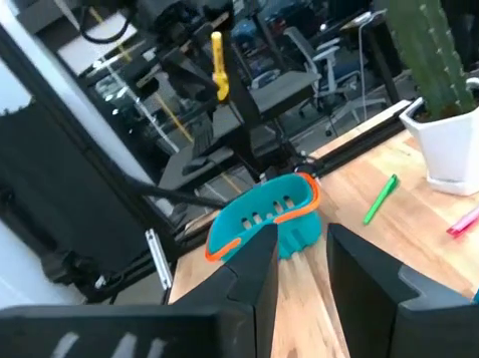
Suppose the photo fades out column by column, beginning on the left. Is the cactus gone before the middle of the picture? no
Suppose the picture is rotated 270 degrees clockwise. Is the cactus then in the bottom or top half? top
